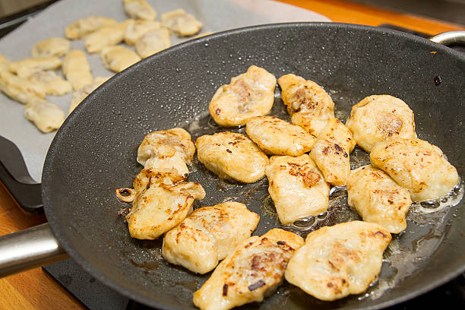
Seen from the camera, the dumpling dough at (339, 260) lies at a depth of 16.7 in.
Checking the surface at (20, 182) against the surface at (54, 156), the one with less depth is the surface at (54, 156).
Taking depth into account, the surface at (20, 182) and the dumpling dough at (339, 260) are 11.4 in apart.
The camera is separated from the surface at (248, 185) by 20.7 in.
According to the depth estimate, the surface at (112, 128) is 22.0 in from the camera.
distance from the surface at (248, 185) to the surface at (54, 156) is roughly 6.0 in
